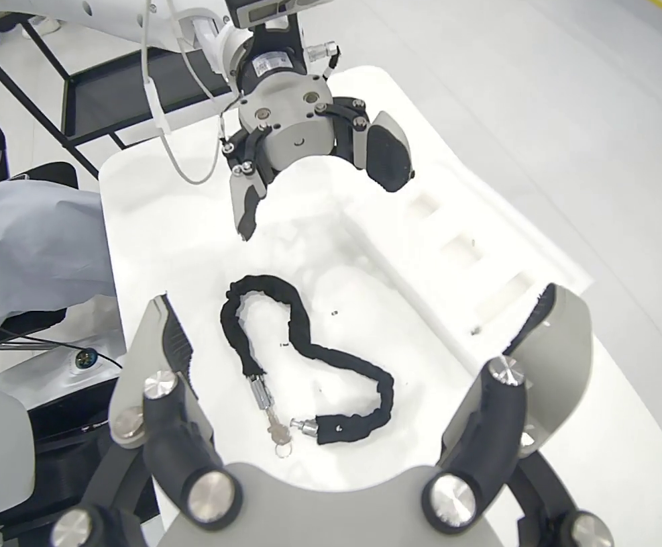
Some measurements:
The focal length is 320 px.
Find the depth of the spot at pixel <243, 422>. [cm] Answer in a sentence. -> Along the camera's viewing axis, the spot at pixel <243, 422> is 41.1 cm out.
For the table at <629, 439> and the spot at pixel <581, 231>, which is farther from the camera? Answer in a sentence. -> Between the spot at pixel <581, 231> and the table at <629, 439>, the one that lies farther from the camera is the spot at pixel <581, 231>.
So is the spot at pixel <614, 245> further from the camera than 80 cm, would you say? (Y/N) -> Y
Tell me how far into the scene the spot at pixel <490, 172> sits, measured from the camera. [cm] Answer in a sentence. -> Seen from the camera, the spot at pixel <490, 172> lies at a depth of 123.3 cm.
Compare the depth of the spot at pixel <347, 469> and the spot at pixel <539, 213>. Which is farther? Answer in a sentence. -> Of the two, the spot at pixel <347, 469> and the spot at pixel <539, 213>, the farther is the spot at pixel <539, 213>.
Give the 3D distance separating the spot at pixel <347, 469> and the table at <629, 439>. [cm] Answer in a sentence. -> The distance separating the spot at pixel <347, 469> and the table at <629, 439> is roughly 35.4 cm.
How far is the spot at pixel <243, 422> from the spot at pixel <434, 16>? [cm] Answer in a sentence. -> The real-world distance between the spot at pixel <243, 422> and the spot at pixel <434, 16> is approximately 216.0 cm.
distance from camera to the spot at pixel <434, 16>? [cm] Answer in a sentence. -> The picture puts the spot at pixel <434, 16> at a depth of 167.3 cm.
